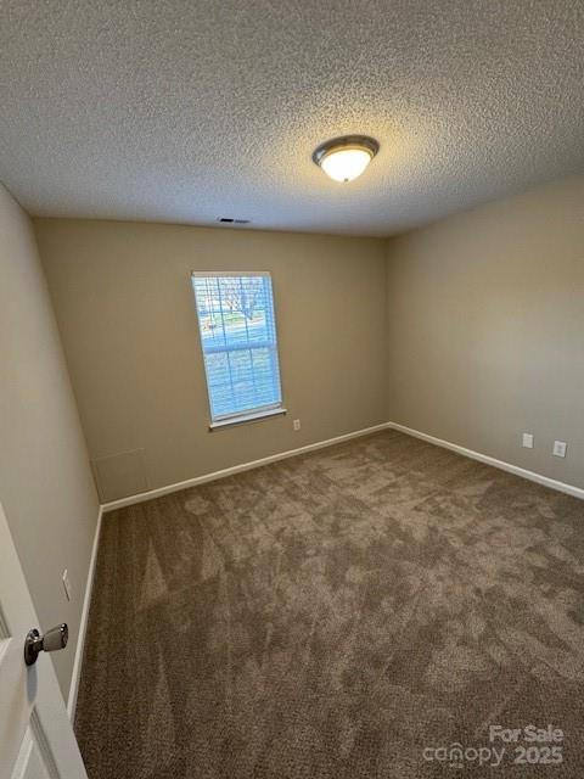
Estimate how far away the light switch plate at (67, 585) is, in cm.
152.2
